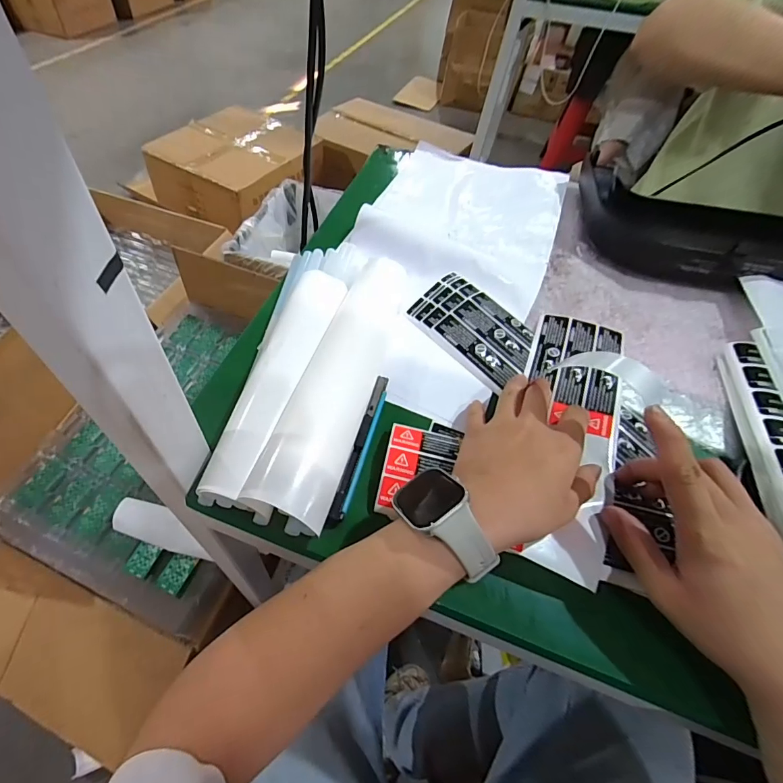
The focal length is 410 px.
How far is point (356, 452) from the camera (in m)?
0.331
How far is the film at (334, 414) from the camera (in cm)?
36.9
